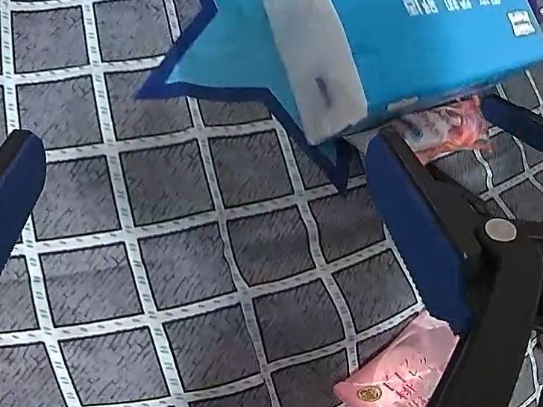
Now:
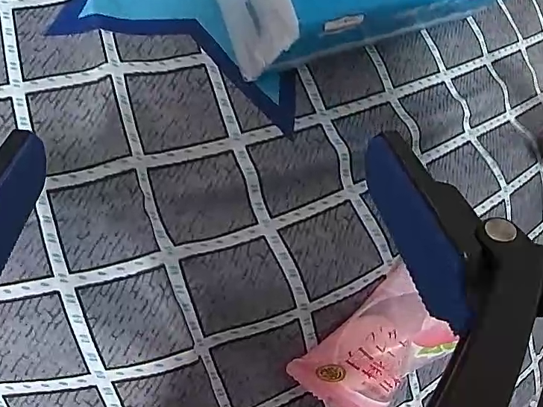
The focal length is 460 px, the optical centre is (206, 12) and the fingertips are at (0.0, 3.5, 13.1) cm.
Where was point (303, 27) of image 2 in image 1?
[370, 109]
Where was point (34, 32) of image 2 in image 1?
[125, 95]
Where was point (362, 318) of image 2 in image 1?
[397, 348]
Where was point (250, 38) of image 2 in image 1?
[319, 109]
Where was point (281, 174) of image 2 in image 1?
[336, 226]
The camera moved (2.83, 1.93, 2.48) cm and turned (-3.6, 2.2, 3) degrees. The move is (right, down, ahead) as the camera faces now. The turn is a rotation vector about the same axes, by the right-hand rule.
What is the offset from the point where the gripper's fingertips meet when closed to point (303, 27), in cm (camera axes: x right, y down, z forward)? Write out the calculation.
Same point in image 1: (370, 109)
Lens distortion: too large to triangulate
Estimated depth ≈ 15.5 cm
Right of the camera = (x - centre x) * depth / focal length = (303 - 206) * 15.5 / 460 = 3.3 cm
Down from the camera = (y - centre y) * depth / focal length = (27 - 12) * 15.5 / 460 = 0.5 cm
Offset = (right, down, depth) - fingertips = (3.3, 0.5, 15.5) - (0.0, 3.5, 13.1) = (3.3, -3.0, 2.4) cm
Between the fingers? no
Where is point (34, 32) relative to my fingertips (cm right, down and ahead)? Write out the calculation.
Same point in image 1: (125, 95)
Lens distortion: too large to triangulate
Estimated depth ≈ 18.3 cm
Right of the camera ≈ -7.2 cm
Down from the camera ≈ 0.8 cm
Offset = (right, down, depth) - fingertips = (-7.2, 0.8, 18.3) - (0.0, 3.5, 13.1) = (-7.2, -2.7, 5.2) cm
Between the fingers? no
